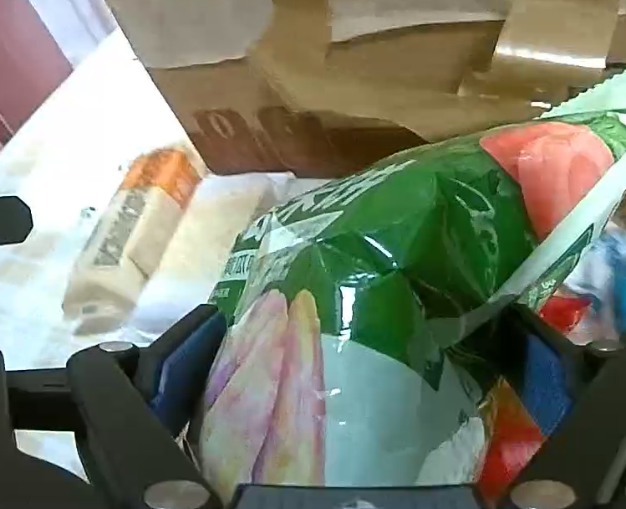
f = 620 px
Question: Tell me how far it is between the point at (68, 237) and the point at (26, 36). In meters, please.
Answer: I'd say 0.337 meters.

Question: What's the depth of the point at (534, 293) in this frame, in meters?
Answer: The point at (534, 293) sits about 0.117 meters away.

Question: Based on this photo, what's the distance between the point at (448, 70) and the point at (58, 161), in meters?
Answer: Somewhere around 0.358 meters.

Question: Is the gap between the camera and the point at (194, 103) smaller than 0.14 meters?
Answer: no

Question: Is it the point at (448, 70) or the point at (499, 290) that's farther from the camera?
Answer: The point at (448, 70) is the more distant one.

